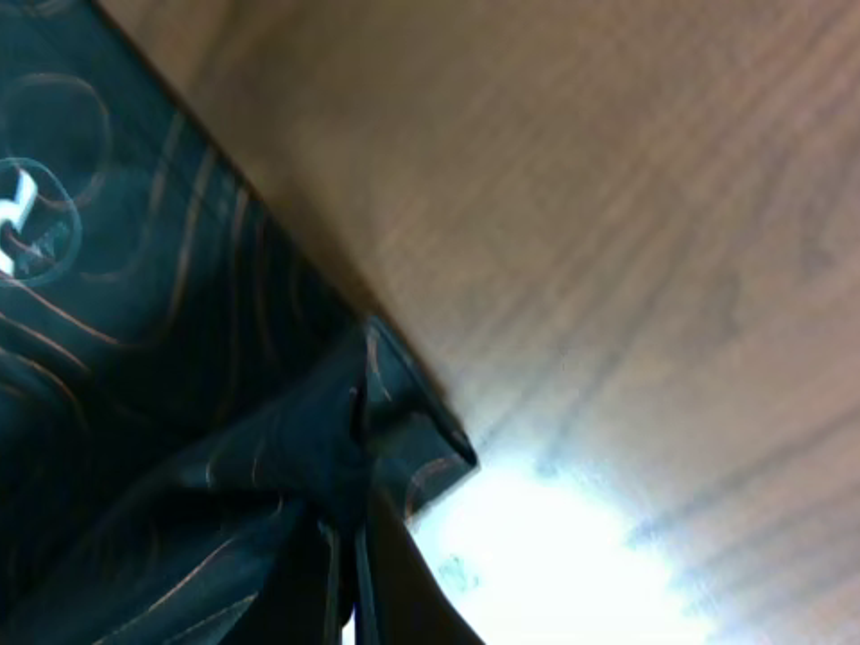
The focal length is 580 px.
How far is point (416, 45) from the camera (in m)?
0.186
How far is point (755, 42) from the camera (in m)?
0.180
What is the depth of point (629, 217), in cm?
19.0
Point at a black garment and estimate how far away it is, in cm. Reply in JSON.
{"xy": [95, 405], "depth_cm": 20.8}
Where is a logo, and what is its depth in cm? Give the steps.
Position in the image: (20, 242)
Edge pixels: (21, 158), (21, 282)
Size in the image = 282 − 158 = 124 px
True size ≈ 4.2 cm
Depth = focal length × true size / size in the image = 580 × 4.2 / 124 = 19.6 cm
